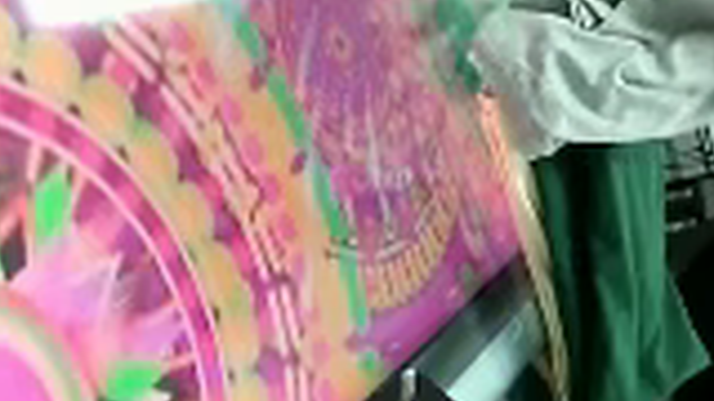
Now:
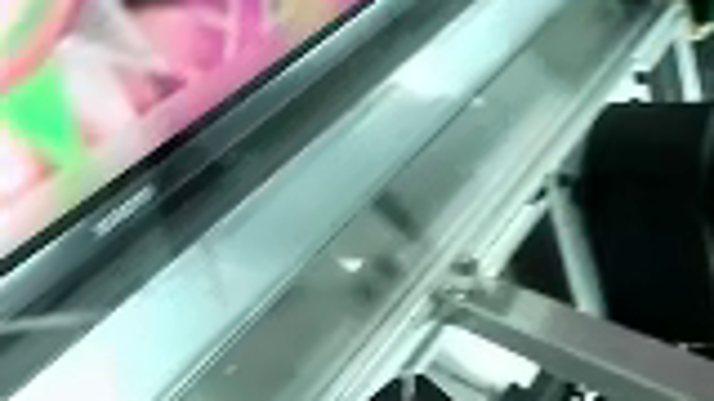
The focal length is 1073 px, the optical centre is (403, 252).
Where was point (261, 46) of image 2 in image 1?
out of view
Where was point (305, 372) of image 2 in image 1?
out of view
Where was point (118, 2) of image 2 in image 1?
out of view
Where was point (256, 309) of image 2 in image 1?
out of view
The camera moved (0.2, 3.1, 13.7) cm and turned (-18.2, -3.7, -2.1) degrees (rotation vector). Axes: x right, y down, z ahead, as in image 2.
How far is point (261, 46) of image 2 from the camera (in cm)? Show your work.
Same point in image 1: out of view, so can't triangulate
Depth ≈ 42.6 cm
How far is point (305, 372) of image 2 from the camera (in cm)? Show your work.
Same point in image 1: out of view, so can't triangulate
Depth ≈ 43.2 cm
